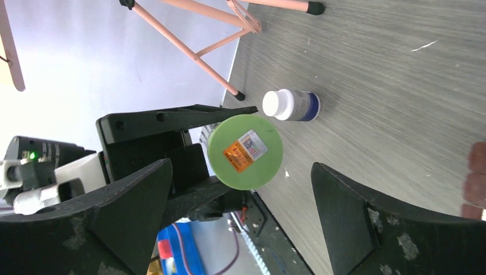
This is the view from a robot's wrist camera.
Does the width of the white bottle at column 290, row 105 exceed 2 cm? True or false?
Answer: true
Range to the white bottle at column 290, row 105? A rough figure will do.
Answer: Around 15 in.
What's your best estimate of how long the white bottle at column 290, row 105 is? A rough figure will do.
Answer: It comes to about 4 in.
